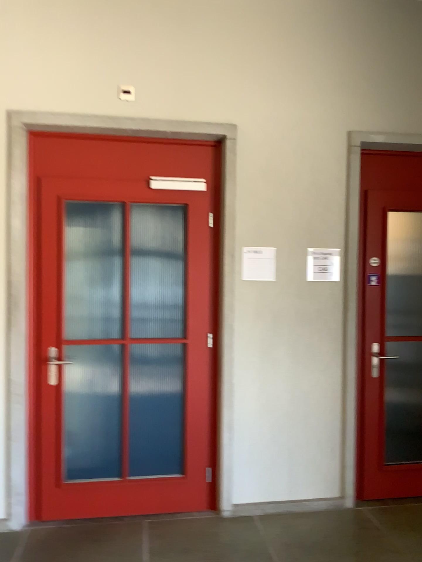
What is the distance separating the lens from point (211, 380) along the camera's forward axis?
305cm

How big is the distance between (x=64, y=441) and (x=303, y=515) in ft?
6.19

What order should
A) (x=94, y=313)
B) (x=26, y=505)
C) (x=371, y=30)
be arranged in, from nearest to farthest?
(x=26, y=505)
(x=371, y=30)
(x=94, y=313)

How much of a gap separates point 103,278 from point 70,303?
33.3 inches

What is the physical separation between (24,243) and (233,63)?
5.59 ft

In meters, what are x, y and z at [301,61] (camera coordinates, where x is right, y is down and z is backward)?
(0.58, -1.37, -3.02)

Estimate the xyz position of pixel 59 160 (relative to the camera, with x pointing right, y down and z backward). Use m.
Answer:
(-0.93, -0.71, -2.90)

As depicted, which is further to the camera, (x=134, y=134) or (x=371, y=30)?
(x=371, y=30)

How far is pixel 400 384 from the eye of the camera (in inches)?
126

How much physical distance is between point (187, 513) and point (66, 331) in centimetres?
166

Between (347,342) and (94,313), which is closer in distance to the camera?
(347,342)

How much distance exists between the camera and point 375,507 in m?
3.12

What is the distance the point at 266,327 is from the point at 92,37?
6.80ft

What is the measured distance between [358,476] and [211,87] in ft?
8.90

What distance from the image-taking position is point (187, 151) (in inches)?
119

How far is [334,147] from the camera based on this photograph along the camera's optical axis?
10.1 feet

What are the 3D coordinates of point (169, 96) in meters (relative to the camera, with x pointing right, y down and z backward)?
(-0.25, -1.10, -2.91)

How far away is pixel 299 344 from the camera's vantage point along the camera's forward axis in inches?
120

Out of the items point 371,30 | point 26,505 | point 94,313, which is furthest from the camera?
point 94,313

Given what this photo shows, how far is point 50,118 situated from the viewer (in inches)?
110

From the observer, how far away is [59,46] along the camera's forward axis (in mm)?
2805

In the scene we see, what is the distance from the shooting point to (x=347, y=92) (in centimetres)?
307
